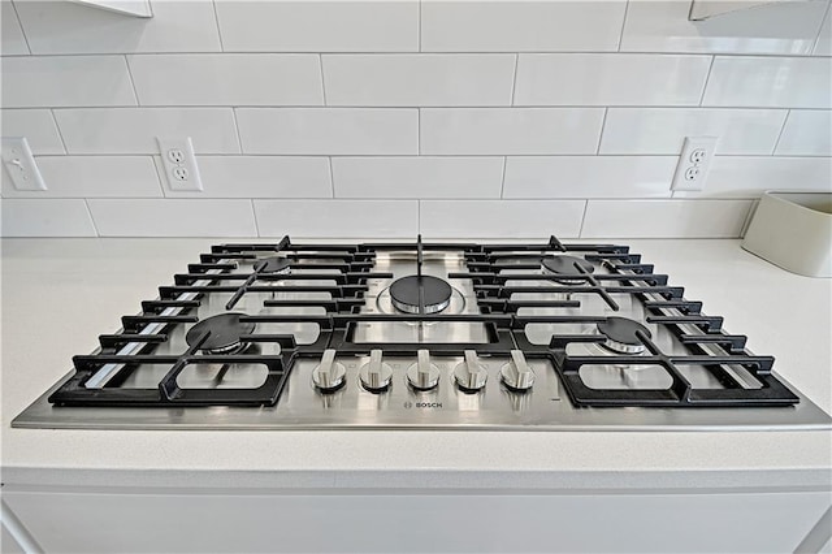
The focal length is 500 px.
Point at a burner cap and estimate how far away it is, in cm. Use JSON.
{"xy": [220, 333], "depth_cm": 75.1}
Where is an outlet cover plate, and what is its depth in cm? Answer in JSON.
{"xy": [180, 164], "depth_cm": 104.7}
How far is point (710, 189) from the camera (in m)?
1.062
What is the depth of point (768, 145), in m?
1.019
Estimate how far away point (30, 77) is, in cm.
98.4
